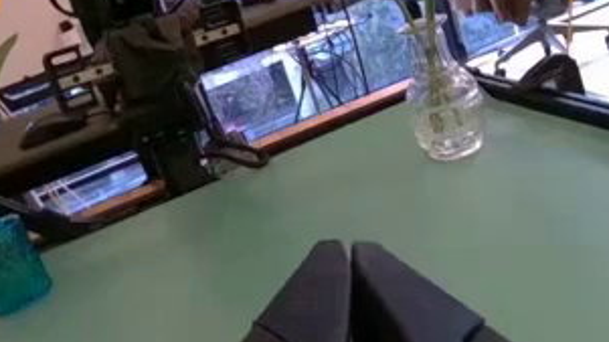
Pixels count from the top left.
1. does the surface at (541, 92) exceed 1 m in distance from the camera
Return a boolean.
False
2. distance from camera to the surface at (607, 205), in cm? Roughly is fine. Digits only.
46
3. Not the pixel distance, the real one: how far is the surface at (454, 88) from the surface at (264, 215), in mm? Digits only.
221
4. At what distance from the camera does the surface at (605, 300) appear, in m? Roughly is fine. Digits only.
0.37
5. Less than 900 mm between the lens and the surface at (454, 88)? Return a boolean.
True
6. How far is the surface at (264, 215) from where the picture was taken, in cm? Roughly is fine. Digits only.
66
